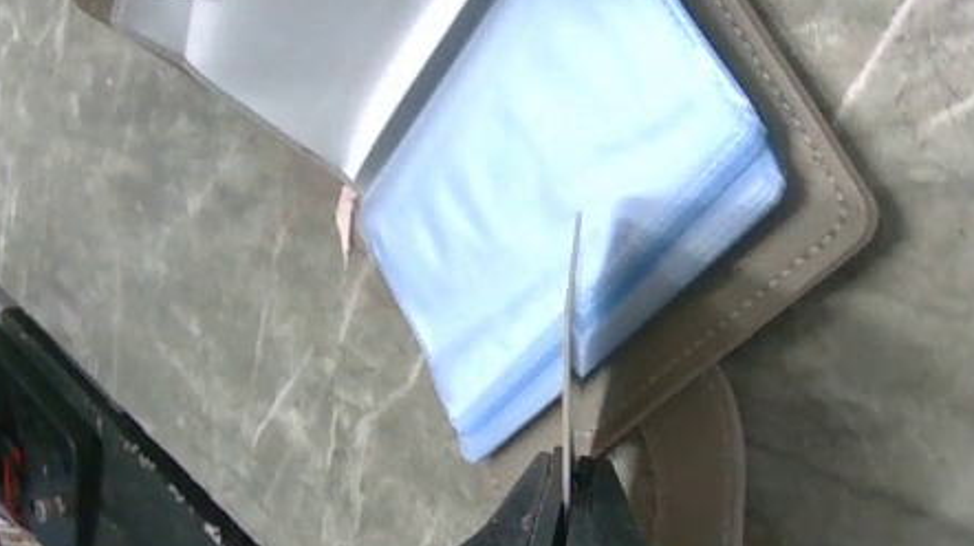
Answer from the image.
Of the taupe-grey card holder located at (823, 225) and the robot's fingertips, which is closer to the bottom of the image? the robot's fingertips
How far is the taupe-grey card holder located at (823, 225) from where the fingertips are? 54 mm
